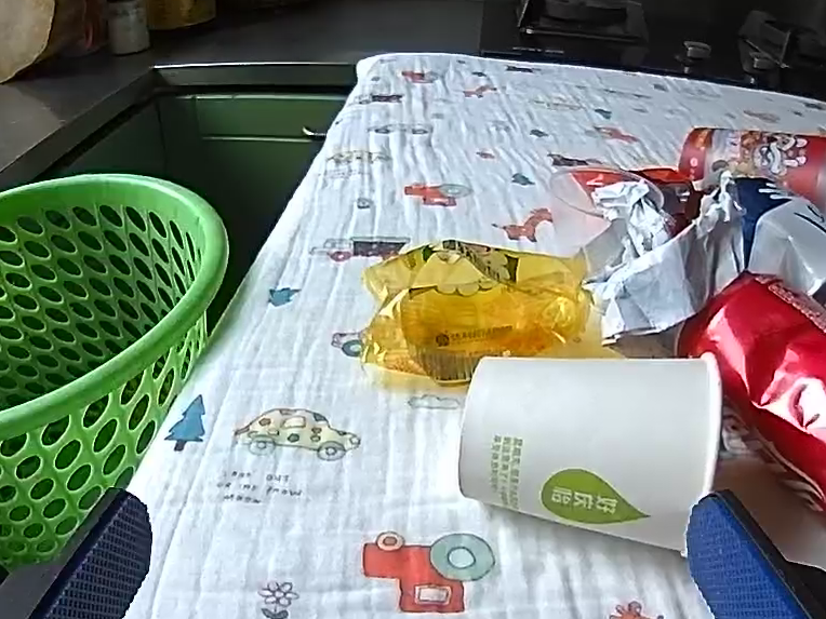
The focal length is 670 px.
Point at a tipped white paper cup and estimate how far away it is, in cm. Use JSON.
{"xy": [588, 447], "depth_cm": 20.0}
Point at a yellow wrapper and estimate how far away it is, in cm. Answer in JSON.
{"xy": [468, 313], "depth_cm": 27.6}
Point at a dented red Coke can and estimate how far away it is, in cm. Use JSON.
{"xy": [808, 392], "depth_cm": 21.3}
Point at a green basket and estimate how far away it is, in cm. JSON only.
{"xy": [14, 334], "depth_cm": 46.2}
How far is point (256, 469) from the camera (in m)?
0.25
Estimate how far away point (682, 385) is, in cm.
19.9
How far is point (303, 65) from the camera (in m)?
0.80
